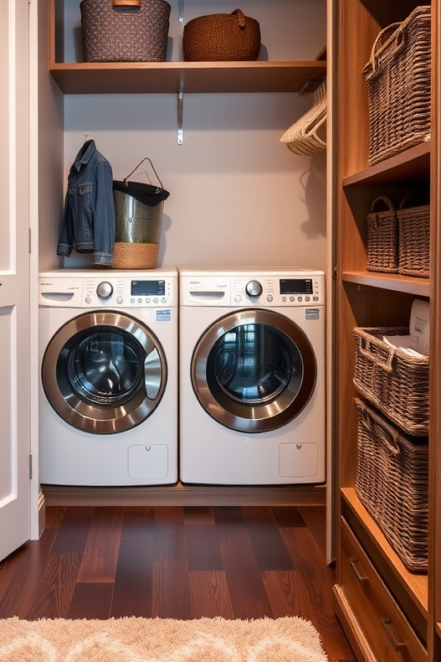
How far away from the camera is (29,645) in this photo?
6.41 feet

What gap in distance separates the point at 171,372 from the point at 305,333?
21.5 inches

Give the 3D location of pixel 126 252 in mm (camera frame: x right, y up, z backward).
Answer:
(-392, 327, -3221)

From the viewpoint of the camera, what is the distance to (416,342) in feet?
5.92

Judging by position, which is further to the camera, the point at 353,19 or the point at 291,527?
the point at 291,527

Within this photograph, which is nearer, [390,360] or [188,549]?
[390,360]

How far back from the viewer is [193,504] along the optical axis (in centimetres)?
317

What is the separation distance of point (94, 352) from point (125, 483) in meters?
0.53

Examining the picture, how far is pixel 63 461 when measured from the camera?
302 centimetres

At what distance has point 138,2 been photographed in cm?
306

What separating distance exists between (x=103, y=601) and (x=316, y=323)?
1.35 m

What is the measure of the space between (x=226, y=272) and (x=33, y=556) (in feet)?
4.15

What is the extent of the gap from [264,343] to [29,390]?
3.08 feet

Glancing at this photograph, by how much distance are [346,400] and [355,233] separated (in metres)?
0.47

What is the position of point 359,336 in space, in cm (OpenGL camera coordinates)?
(36, -1, -204)

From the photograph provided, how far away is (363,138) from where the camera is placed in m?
2.20

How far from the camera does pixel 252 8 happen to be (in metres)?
3.60

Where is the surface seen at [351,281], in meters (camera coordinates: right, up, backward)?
(0.36, 0.14, -2.17)

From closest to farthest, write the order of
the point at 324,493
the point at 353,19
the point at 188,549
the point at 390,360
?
1. the point at 390,360
2. the point at 353,19
3. the point at 188,549
4. the point at 324,493

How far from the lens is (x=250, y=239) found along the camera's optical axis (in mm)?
3676

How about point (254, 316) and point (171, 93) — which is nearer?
point (254, 316)

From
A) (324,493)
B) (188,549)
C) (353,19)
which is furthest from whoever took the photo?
(324,493)

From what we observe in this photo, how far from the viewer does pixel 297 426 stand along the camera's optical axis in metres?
3.10
